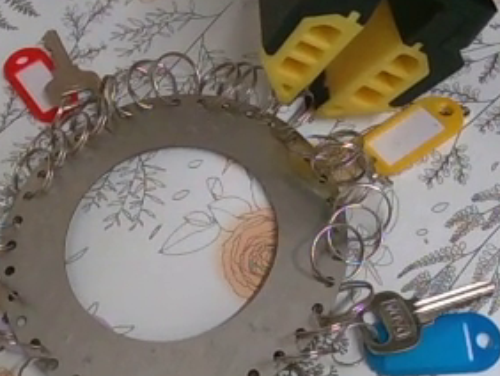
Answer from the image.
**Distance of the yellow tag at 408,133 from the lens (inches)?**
Looks like 11.2 in.

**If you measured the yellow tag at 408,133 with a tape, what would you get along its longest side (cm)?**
4.4 cm, roughly.

